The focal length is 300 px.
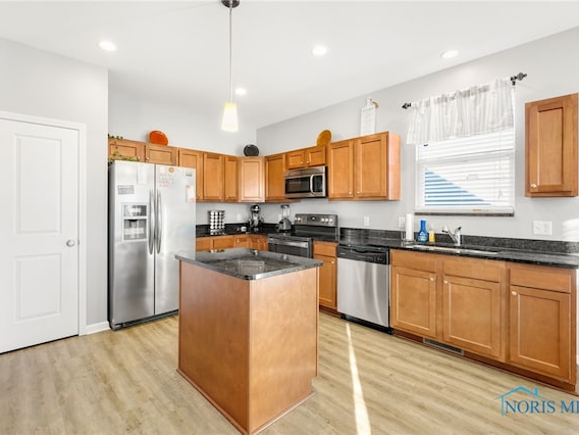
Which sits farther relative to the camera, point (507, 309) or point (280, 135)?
point (280, 135)

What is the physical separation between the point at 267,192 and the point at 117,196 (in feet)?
8.16

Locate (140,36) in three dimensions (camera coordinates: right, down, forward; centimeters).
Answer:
(-137, -166, 273)

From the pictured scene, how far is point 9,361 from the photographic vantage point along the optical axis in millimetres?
2596

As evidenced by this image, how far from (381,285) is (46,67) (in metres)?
4.11

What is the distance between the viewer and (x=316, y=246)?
4065mm

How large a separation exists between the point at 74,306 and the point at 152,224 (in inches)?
45.4

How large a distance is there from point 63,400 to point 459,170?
163 inches

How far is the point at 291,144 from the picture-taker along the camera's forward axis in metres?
5.25

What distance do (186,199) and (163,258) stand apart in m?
0.80

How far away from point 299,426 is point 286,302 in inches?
29.3

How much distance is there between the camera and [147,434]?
1.78 m

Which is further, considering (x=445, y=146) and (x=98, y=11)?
(x=445, y=146)

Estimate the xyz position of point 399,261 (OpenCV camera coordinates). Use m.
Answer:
(1.14, 0.46, 3.17)

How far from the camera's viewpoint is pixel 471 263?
8.84 feet

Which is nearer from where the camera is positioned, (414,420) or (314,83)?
(414,420)

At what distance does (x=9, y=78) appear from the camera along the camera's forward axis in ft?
9.08

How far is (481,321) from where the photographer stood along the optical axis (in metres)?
2.65

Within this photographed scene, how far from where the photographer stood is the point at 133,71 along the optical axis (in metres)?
3.44

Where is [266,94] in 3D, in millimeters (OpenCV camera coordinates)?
(-322, -1698, 4166)

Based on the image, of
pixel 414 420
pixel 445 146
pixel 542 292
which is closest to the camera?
pixel 414 420

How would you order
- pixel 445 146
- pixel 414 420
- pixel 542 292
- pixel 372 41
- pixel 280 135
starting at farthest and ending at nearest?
pixel 280 135
pixel 445 146
pixel 372 41
pixel 542 292
pixel 414 420

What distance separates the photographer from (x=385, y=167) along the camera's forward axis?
3665mm
